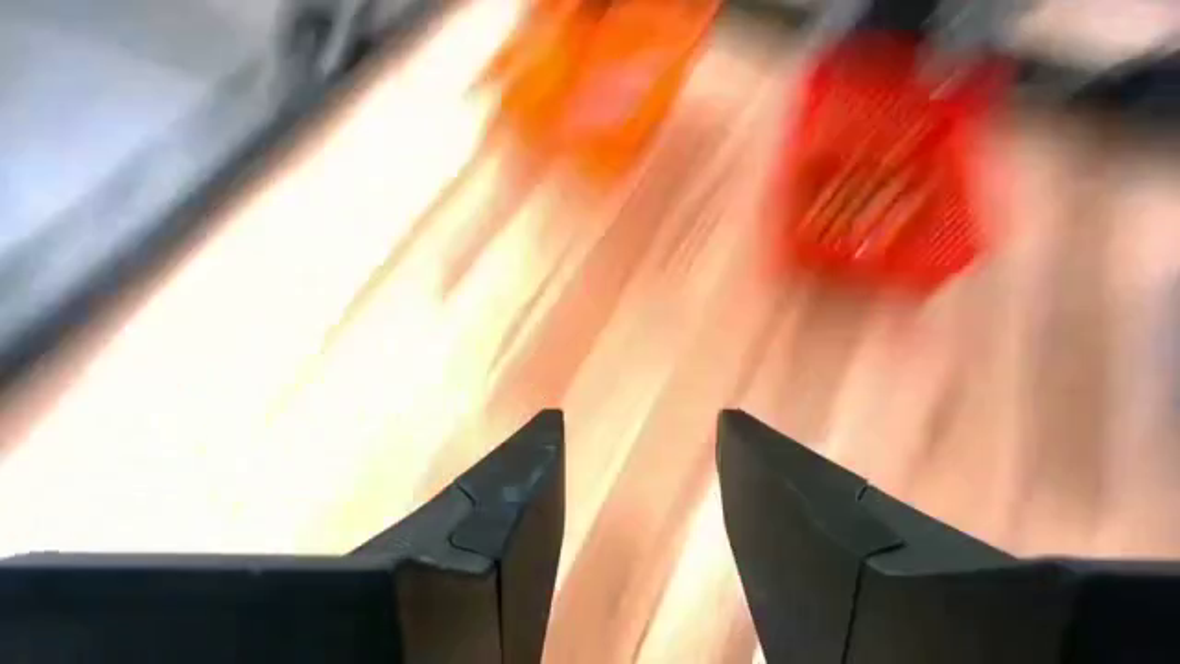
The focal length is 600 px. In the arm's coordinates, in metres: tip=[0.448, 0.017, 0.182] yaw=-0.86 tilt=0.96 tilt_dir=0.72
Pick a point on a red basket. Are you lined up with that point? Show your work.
Red basket: pixel (885, 168)
Where the gripper would land if lowered vertically: (626, 623)
Offset right in the image ≈ 0.185 m
Offset up in the image ≈ 0.280 m
Image right, in the arm's axes = (cos(yaw), sin(yaw)) = (cos(-0.86), sin(-0.86)) = (0.652, -0.758)
Image up, in the arm's axes = (-sin(yaw), cos(yaw)) = (0.758, 0.652)
Move = offset right · image right + offset up · image up = 0.185 · (0.652, -0.758) + 0.280 · (0.758, 0.652) = (0.333, 0.042) m
Goal = tip + move = (0.448, 0.017) + (0.333, 0.042) = (0.781, 0.059) m
Distance to move = √(0.333² + 0.042²) = 0.336 m
Lined up (within 0.02 m)? 0.336 ≥ 0.02, so no
